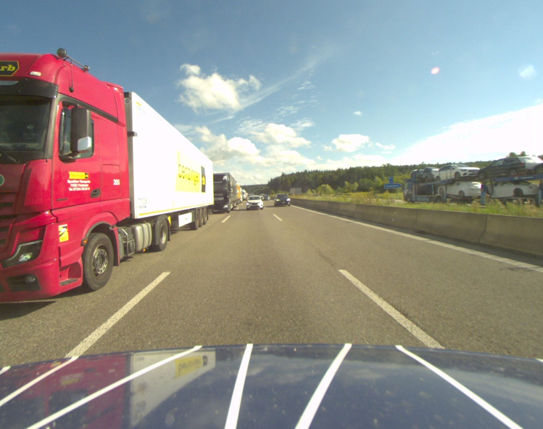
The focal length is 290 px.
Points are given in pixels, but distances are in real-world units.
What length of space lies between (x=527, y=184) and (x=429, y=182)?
419 inches

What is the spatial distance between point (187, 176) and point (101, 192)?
21.9ft

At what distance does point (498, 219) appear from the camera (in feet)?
29.1

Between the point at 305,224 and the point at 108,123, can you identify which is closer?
the point at 108,123

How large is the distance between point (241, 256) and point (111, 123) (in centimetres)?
456

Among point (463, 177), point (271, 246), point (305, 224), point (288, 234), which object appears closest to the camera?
point (271, 246)

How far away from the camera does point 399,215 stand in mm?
13838

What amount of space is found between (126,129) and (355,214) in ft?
51.5

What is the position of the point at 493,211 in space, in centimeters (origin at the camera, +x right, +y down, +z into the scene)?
(743, -14, 1039)

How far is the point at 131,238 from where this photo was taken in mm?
6710

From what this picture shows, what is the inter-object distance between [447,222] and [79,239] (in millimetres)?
10943

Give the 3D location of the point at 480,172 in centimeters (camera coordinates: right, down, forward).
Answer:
(1662, -345, 2449)

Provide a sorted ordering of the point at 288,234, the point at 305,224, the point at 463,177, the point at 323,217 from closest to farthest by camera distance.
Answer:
1. the point at 288,234
2. the point at 305,224
3. the point at 323,217
4. the point at 463,177

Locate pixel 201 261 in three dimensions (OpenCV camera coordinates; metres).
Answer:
(-1.88, 1.23, 7.63)

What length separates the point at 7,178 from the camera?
3363 millimetres

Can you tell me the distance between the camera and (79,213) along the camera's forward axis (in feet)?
14.3

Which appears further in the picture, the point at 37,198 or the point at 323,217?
the point at 323,217

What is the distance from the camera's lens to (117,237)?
18.7 ft

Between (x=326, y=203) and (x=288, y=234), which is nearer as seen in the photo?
(x=288, y=234)

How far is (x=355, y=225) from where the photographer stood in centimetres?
1515

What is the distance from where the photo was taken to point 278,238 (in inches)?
450

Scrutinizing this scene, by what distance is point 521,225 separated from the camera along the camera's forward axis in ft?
25.6

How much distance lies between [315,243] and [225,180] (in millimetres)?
18071
